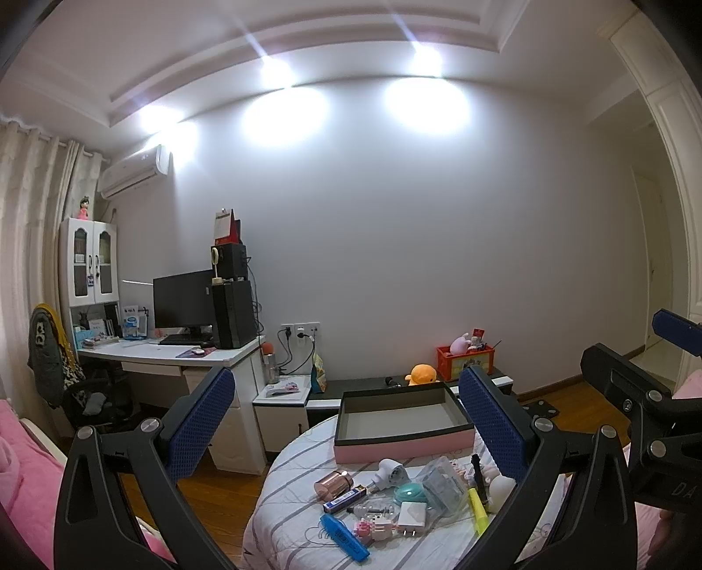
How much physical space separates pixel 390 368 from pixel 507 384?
749 millimetres

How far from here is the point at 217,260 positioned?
138.6cm

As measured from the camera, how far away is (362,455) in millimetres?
448

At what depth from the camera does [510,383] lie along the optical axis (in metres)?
1.25

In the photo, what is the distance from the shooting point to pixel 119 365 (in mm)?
1248

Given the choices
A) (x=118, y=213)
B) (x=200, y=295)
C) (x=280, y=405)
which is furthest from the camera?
(x=118, y=213)

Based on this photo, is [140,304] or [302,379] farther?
[140,304]

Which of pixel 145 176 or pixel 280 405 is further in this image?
pixel 145 176

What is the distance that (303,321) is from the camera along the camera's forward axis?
5.530 ft

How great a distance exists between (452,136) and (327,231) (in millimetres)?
1137

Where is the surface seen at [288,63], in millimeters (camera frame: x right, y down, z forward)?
(-395, -1564, 1360)

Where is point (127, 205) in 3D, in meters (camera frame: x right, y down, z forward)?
(-1.948, -0.747, 1.760)

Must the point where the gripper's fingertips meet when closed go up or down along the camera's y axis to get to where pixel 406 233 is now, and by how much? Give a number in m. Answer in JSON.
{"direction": "up", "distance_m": 0.381}

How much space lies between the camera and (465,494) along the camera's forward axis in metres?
0.29

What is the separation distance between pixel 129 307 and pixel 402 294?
2.20 metres

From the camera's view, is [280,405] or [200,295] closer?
[280,405]

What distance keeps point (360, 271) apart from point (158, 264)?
156.0 cm

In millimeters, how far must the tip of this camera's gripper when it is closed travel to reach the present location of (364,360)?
1604

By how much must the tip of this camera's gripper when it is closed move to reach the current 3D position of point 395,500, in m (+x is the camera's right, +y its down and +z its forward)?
(0.081, 0.302, 0.196)

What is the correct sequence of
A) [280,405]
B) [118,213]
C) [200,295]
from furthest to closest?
[118,213], [200,295], [280,405]

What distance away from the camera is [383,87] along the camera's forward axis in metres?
1.60

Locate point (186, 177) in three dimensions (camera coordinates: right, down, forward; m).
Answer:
(-1.232, -0.867, 1.709)

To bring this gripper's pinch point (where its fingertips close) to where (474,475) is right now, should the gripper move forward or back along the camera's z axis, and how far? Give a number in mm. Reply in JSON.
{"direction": "forward", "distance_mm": 188}

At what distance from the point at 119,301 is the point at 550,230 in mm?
3616

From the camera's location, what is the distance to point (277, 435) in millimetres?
1330

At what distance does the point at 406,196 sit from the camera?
1.62 metres

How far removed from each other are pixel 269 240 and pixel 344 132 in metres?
0.90
